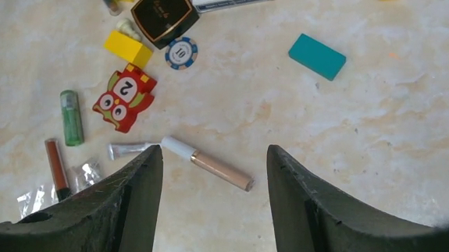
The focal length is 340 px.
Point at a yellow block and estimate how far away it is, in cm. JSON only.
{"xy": [120, 44], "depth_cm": 39.0}
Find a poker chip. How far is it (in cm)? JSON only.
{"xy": [183, 48], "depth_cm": 38.7}
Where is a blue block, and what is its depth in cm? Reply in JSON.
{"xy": [309, 52], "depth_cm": 33.0}
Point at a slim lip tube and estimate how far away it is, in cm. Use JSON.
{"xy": [222, 169], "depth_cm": 33.1}
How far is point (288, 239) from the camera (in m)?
0.104
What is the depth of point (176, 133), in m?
0.366
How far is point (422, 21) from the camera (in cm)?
31.6
